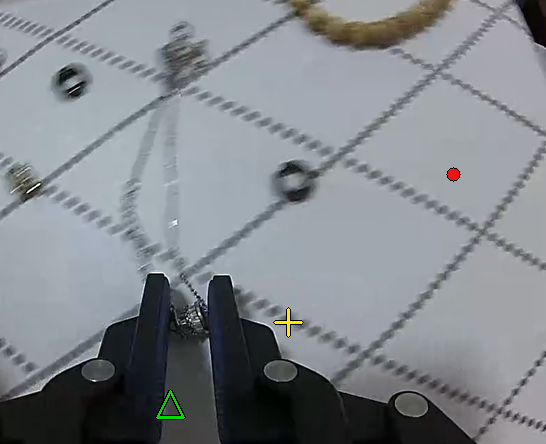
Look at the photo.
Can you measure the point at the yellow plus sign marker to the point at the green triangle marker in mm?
45
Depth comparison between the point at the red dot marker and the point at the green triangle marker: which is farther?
point at the red dot marker
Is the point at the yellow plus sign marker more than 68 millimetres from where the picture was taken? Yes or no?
Yes.
